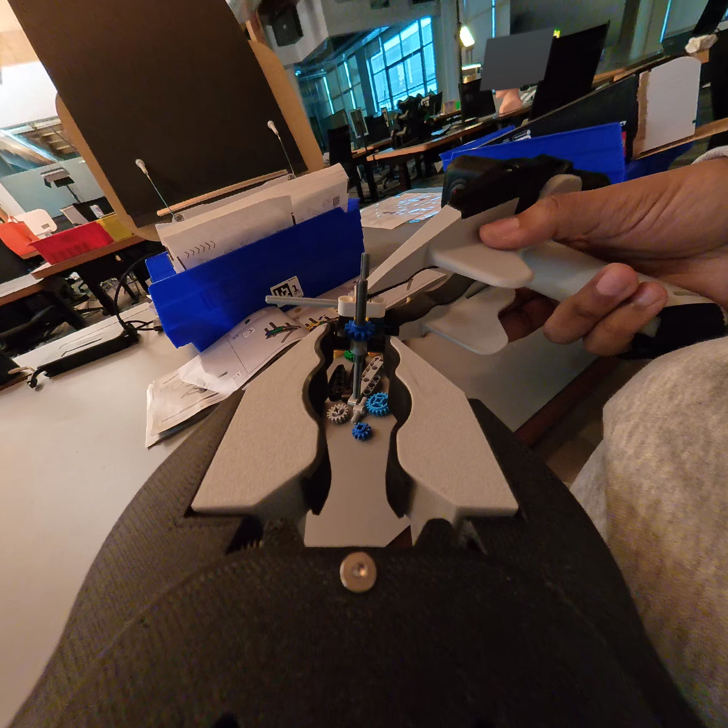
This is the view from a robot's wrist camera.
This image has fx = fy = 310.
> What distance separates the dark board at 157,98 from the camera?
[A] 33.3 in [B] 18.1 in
B
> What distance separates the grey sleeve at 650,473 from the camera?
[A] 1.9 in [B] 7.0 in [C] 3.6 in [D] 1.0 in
C
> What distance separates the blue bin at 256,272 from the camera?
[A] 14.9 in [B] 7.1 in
A
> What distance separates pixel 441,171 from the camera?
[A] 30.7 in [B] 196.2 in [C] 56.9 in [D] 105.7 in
B
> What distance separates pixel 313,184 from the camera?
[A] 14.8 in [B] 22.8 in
A
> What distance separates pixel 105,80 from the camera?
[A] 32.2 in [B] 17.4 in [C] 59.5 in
B
